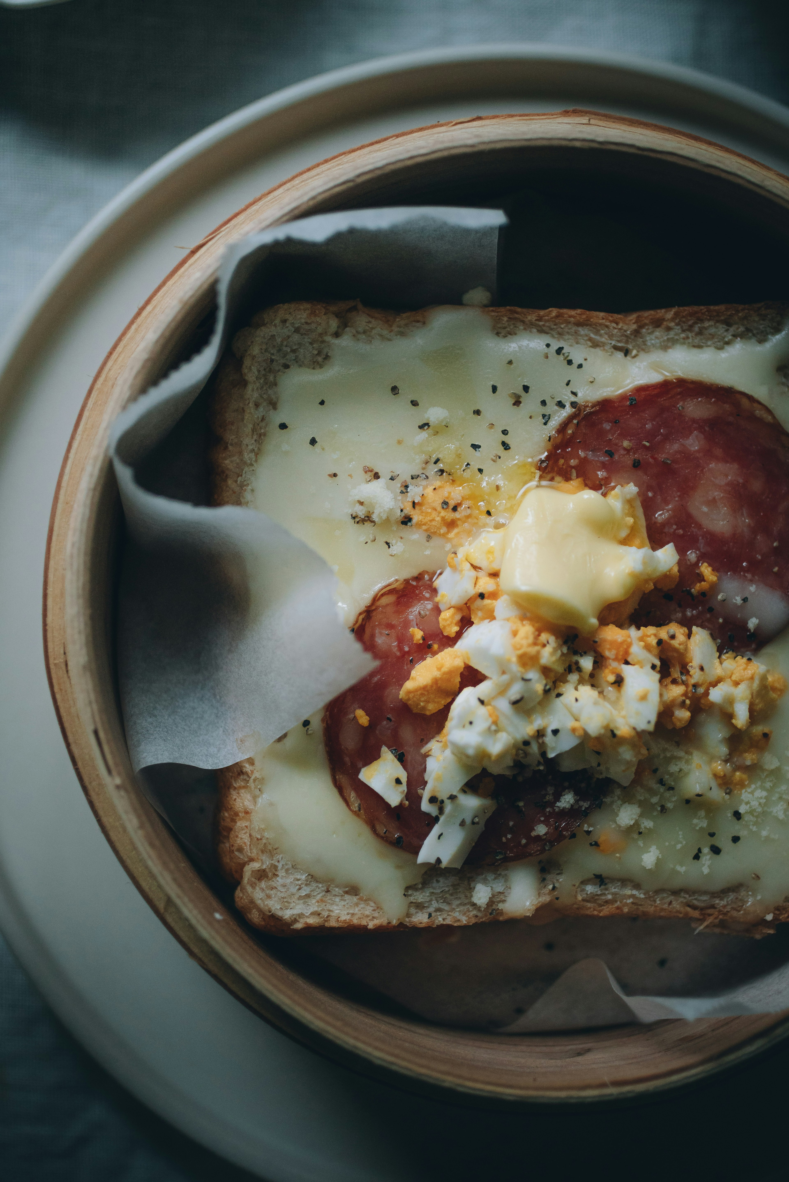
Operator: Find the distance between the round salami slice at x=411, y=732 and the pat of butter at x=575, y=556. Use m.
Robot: Close to 0.045 meters.
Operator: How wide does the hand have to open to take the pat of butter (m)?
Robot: 0.031 meters or so.
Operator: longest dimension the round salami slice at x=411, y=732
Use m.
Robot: Maybe 0.056 meters.
